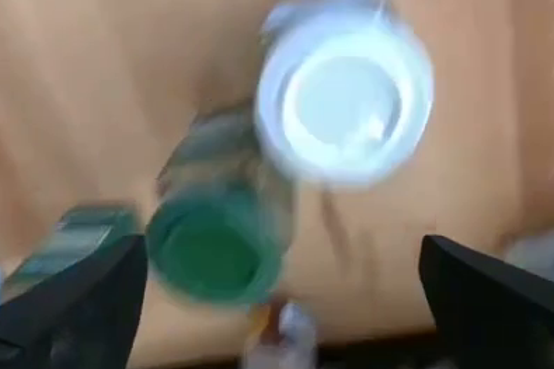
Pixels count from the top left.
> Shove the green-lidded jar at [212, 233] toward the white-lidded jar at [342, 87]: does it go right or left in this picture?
Right
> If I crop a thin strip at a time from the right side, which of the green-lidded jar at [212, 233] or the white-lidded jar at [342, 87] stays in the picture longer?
The green-lidded jar
